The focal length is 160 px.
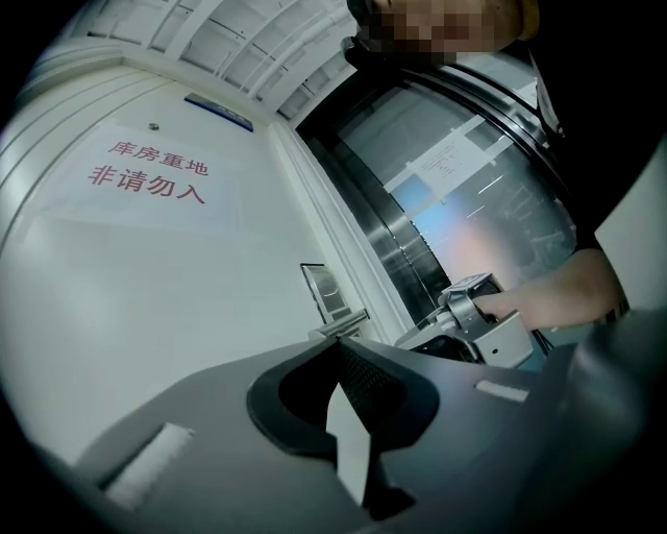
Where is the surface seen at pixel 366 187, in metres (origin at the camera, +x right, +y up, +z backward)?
(0.166, 0.417, -0.789)

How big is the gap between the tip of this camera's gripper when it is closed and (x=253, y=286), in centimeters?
14.6

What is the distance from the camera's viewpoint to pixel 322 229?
14.99 inches

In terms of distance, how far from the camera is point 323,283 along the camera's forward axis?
30.2cm

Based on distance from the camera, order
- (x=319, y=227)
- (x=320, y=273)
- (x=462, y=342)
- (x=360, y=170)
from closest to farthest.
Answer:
(x=462, y=342)
(x=320, y=273)
(x=319, y=227)
(x=360, y=170)

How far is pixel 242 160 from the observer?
1.070 feet

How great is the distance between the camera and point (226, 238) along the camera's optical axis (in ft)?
0.65

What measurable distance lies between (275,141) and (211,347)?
77.8 cm

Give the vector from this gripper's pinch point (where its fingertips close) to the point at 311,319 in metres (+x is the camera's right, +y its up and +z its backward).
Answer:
(-0.046, -0.033, -0.125)

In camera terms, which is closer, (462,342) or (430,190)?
(462,342)

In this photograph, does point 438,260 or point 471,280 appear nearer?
point 471,280

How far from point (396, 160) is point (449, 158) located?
0.879 feet

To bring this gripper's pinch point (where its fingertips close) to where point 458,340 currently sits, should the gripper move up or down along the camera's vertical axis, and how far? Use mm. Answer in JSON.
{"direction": "down", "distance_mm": 38}

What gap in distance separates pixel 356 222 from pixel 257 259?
52.0cm

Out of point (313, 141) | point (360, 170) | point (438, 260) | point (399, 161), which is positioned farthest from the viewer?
point (313, 141)

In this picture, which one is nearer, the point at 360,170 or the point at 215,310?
the point at 215,310

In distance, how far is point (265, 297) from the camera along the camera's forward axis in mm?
198

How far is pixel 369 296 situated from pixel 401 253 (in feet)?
1.30

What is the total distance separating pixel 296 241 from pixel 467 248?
0.65 meters

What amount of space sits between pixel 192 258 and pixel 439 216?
2.598 feet

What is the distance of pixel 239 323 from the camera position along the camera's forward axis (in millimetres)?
153

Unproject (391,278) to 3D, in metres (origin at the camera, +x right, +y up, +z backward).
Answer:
(0.211, -0.056, -0.572)

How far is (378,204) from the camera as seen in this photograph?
74.6 cm

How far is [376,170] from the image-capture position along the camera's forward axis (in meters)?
0.77

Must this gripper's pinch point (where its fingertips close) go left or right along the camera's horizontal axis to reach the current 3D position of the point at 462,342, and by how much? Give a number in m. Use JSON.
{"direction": "right", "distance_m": 0.136}

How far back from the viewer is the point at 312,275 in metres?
0.29

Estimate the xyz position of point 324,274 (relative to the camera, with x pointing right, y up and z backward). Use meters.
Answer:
(-0.023, -0.022, -0.320)
